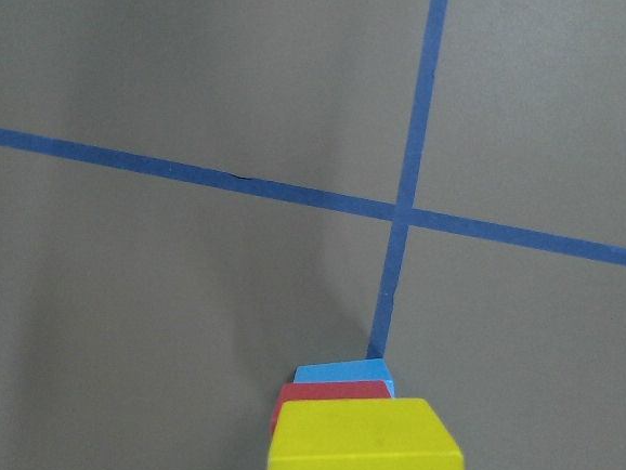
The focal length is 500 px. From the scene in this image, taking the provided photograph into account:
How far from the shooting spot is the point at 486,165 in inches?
11.40

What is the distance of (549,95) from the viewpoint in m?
0.289

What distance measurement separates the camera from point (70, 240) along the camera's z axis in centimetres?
29.4

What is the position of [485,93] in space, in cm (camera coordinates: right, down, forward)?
(10.0, -8.2, 29.0)

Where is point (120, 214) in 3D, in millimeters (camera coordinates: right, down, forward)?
(-111, -12, 293)

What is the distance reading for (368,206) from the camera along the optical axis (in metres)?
0.291

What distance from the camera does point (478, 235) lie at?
28.9 cm

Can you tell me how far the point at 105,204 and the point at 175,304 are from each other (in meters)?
0.071

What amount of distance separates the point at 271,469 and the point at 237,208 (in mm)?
177

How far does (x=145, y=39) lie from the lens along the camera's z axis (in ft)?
0.969

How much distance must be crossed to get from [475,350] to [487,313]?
0.074 ft

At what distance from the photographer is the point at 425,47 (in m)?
0.291

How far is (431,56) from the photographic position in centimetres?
29.1

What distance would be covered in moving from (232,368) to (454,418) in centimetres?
13.2

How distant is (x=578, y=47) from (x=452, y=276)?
152 mm

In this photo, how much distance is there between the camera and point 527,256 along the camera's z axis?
0.288m

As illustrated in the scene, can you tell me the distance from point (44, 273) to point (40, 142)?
76 millimetres

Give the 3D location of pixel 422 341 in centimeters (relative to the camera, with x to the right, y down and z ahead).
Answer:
(6.4, 6.2, 28.9)
